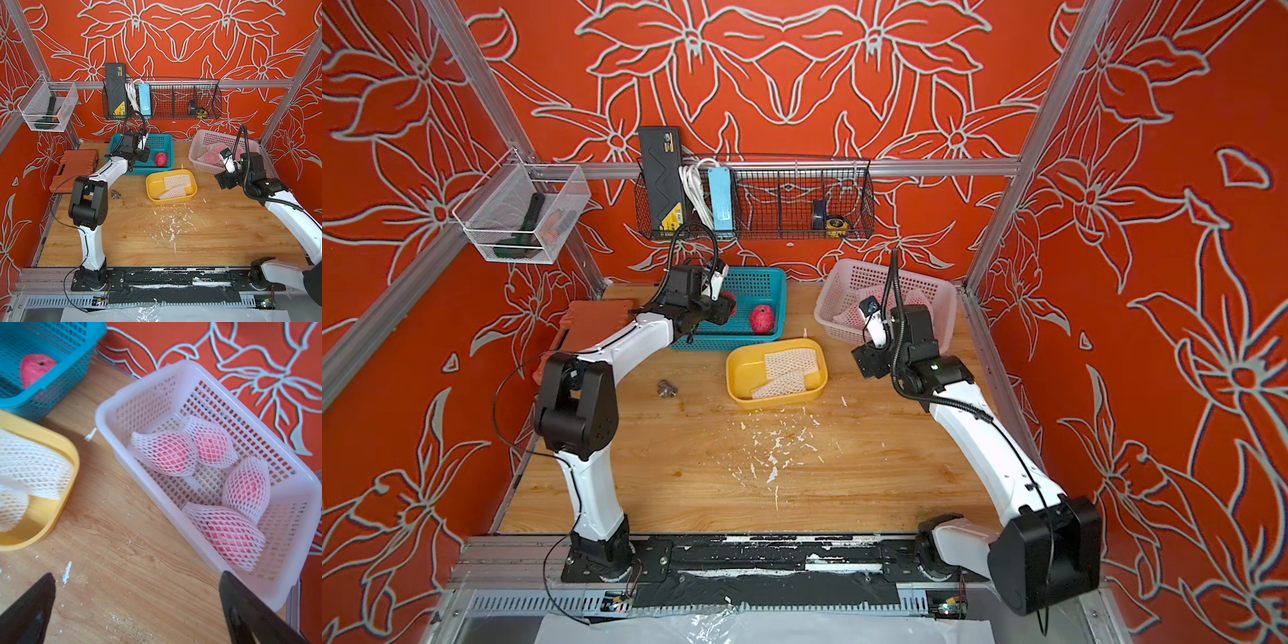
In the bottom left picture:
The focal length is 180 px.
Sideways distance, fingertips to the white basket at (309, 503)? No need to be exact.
Roughly 11in to the right.
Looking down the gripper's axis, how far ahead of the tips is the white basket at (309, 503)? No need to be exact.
Around 8in to go.
